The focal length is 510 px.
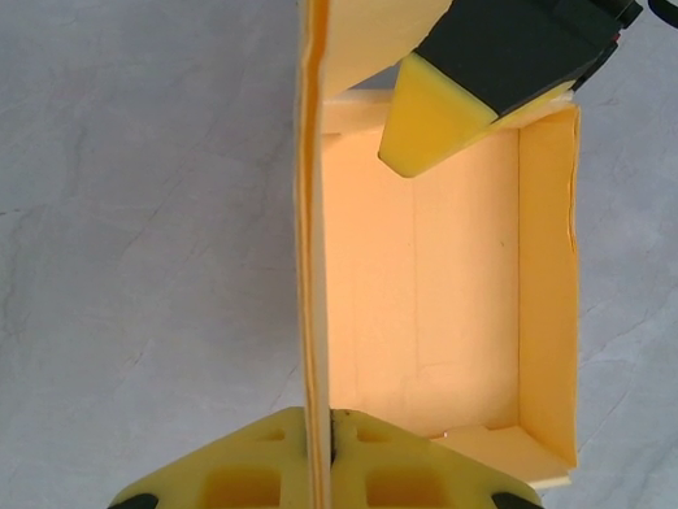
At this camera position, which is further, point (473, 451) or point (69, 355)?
point (69, 355)

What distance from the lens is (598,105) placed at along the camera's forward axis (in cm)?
35.1

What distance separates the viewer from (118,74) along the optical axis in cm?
30.0

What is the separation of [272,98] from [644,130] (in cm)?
25.7

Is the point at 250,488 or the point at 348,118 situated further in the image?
the point at 348,118

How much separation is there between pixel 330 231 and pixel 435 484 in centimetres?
15.9

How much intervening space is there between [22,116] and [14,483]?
20.8 centimetres

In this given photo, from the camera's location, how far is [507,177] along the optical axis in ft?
0.772

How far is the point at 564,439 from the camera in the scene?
0.218 m

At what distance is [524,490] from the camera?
0.064m

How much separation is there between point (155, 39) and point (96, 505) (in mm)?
274

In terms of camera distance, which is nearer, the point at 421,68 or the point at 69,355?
the point at 421,68

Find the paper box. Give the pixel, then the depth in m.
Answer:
(431, 285), 0.234 m

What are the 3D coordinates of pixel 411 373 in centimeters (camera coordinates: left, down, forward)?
(-3.3, 5.4, 23.5)

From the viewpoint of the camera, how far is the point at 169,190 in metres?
0.299

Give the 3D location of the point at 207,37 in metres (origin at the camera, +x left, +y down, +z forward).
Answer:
(0.082, -0.135, 0.310)

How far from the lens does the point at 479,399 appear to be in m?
0.241

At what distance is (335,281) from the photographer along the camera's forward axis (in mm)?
224
